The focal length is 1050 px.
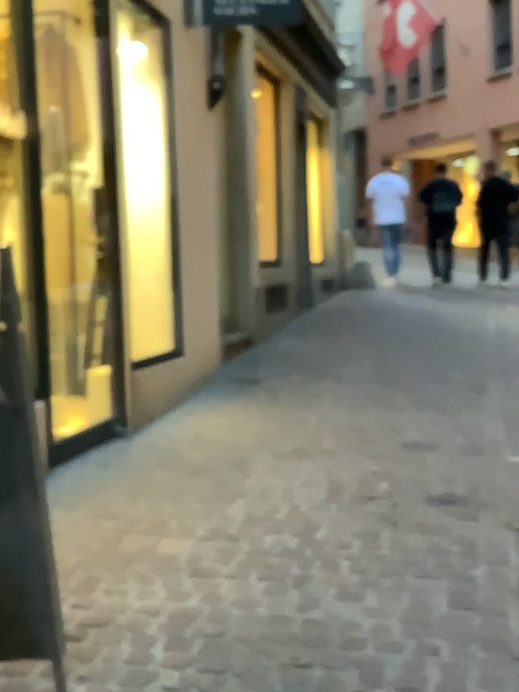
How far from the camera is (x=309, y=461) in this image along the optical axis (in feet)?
16.3

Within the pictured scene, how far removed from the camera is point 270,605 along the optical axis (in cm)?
325

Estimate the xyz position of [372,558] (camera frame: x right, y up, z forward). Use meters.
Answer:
(0.39, -0.73, 3.64)

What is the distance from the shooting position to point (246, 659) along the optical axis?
9.51 ft

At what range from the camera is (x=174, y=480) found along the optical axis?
4643mm

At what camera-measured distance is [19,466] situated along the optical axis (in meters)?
2.45

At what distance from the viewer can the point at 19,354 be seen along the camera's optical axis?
2402 millimetres

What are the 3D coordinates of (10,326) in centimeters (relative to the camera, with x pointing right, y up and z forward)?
(-54, 4, 232)

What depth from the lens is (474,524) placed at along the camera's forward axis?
13.1ft

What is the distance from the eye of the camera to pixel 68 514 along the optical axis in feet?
13.8

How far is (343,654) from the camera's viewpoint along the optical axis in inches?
115
